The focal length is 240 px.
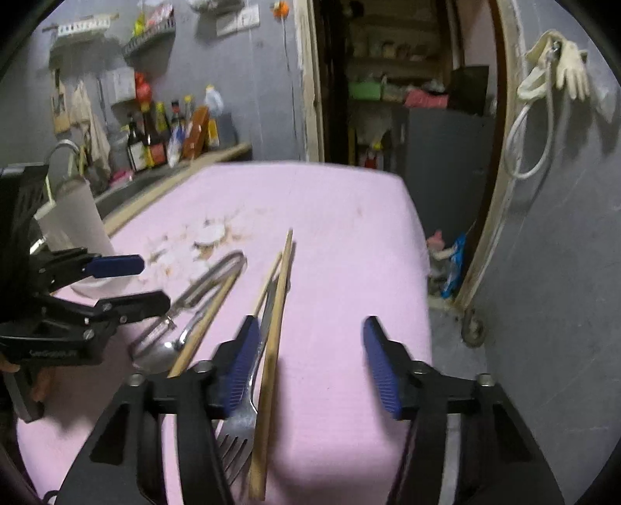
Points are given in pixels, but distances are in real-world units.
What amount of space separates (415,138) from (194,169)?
91.3cm

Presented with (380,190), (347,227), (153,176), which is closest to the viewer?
(347,227)

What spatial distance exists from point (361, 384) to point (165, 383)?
111 millimetres

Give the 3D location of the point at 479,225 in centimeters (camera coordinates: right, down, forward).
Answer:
(72.2, -14.4, 80.9)

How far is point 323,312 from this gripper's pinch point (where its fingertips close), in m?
0.052

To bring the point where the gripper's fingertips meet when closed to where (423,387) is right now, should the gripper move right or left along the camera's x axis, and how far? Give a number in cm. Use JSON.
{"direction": "right", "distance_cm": 3.8}

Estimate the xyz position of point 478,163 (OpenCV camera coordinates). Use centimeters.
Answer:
(83.0, -46.4, 87.2)

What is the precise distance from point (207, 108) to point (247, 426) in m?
0.862

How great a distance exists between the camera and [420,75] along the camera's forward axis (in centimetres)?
128.6

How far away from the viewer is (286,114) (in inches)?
27.46

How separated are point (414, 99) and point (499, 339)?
1.562 metres

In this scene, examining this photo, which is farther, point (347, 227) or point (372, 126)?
point (372, 126)

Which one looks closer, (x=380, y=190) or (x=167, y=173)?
(x=380, y=190)

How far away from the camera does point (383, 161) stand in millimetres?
1606

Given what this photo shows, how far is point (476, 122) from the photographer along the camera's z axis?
76.1cm

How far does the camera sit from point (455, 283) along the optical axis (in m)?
1.036

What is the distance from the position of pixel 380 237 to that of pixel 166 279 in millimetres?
236

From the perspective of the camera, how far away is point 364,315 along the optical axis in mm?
174

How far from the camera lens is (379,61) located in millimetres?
1322

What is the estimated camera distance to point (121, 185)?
26.46 inches

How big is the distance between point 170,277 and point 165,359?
0.102m

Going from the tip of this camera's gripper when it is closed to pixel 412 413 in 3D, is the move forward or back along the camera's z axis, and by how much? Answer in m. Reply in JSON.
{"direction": "back", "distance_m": 0.068}

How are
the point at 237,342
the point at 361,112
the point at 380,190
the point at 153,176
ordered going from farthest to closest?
the point at 361,112
the point at 153,176
the point at 380,190
the point at 237,342

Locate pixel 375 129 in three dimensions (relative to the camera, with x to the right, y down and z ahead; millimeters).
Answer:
(560, -1067, 1703)

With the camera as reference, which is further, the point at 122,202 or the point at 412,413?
the point at 122,202

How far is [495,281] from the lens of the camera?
77.8 centimetres

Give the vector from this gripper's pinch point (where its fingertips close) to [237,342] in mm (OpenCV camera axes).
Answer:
(-31, -1, -34)
